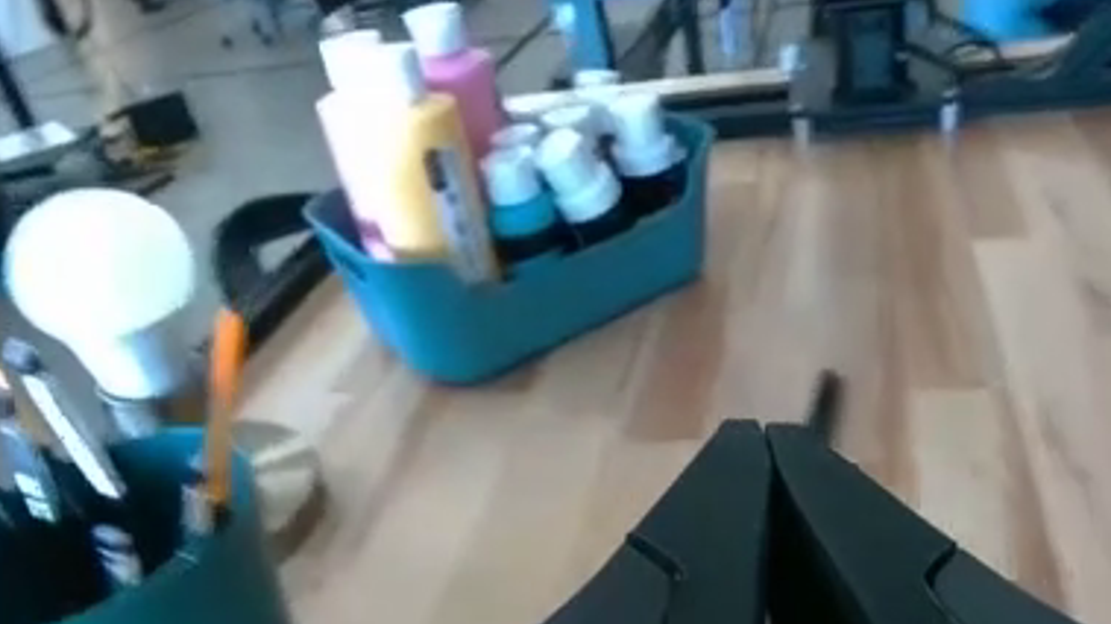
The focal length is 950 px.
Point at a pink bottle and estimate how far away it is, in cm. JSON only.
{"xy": [458, 65], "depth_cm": 48.9}
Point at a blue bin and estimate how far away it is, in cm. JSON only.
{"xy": [467, 329], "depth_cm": 45.7}
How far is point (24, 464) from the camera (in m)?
0.26
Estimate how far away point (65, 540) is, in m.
0.27
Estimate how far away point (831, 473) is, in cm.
9.1
